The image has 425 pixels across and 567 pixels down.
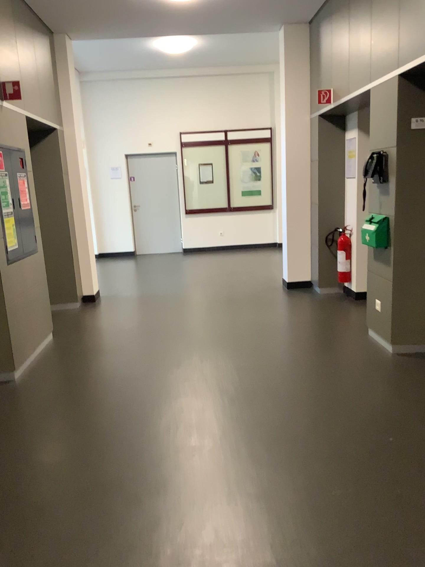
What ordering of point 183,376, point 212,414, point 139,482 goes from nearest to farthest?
point 139,482
point 212,414
point 183,376

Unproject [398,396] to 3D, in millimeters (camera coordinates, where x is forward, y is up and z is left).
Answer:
(3037, -739, -1193)

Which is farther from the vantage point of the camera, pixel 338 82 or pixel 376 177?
pixel 338 82

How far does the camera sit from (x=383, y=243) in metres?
3.66

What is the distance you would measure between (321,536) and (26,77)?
4306mm

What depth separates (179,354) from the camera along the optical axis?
398cm

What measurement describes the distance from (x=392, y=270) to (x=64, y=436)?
8.42 ft

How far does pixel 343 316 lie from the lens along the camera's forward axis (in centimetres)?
487

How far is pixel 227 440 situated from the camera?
2.63 meters

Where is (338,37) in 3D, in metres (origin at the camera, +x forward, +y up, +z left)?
(4.39, 2.28, -1.17)

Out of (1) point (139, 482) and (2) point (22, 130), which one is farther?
(2) point (22, 130)

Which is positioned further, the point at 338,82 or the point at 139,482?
the point at 338,82

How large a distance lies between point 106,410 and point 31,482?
0.75m

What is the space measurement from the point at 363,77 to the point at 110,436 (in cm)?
331

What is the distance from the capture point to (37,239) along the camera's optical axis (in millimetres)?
4184

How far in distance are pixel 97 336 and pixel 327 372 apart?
7.36ft

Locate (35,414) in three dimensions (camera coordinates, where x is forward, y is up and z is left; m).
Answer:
(3.06, -0.86, 1.16)

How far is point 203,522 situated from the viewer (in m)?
2.02

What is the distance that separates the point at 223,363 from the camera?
375 centimetres

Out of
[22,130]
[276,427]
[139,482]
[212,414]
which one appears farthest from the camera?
[22,130]

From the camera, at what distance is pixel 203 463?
2.44 metres

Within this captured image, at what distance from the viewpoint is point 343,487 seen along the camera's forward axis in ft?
7.23

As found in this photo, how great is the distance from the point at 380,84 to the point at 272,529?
3121 millimetres
